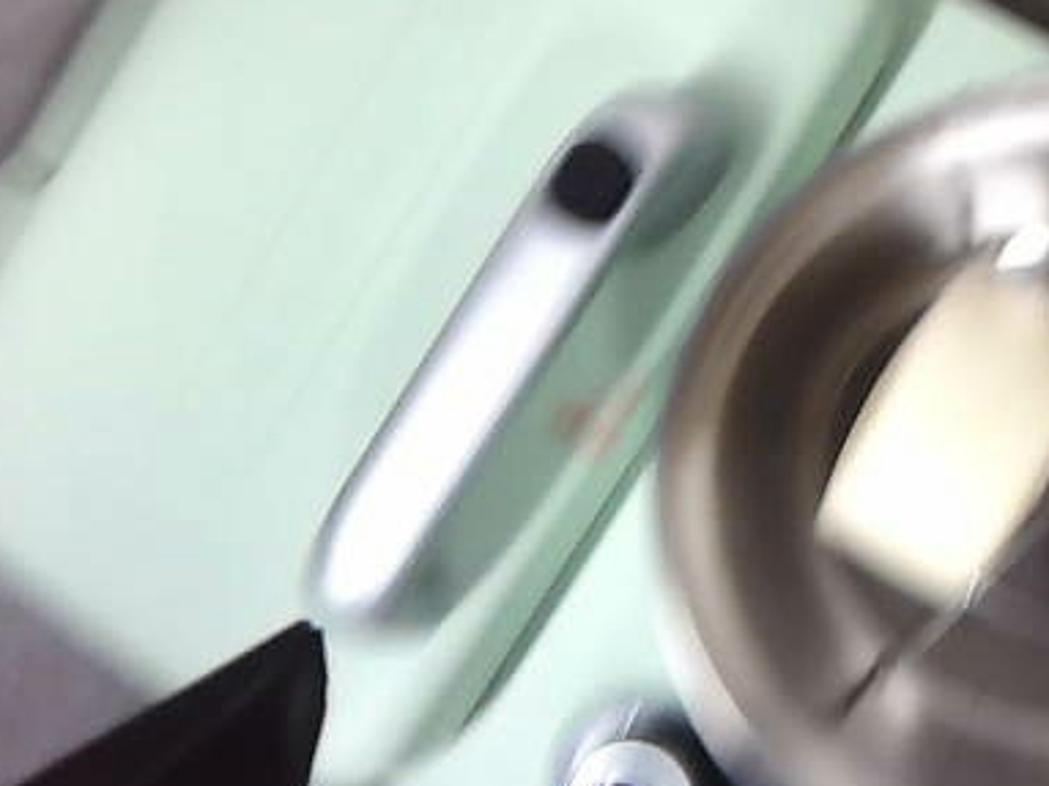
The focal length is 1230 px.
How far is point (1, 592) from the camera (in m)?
0.410
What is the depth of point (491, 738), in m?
0.317
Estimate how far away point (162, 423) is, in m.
0.298
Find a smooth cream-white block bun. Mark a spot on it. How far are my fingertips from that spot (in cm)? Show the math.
Where the fingertips would meet: pixel (713, 659), depth ≈ 12.3 cm
Smooth cream-white block bun: pixel (959, 425), depth ≈ 23.1 cm
Forward = object depth - fingertip depth = 23.1 - 12.3 = 10.8 cm
Right of the fingertips ≈ 4.7 cm
Down from the fingertips ≈ -1.8 cm
Straight-line distance = √(forward² + right² + down²) = √(10.8² + 4.7² + (-1.8)²) = 11.9 cm
